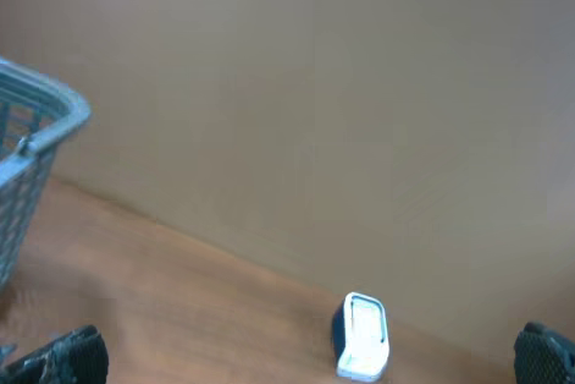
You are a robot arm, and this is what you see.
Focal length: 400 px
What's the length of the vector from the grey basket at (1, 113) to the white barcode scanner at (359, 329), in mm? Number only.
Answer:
614
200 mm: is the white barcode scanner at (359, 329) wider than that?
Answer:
no
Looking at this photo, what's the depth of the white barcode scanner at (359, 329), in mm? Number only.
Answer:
701
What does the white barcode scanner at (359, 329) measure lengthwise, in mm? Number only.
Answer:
152
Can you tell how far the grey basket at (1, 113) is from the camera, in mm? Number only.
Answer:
488
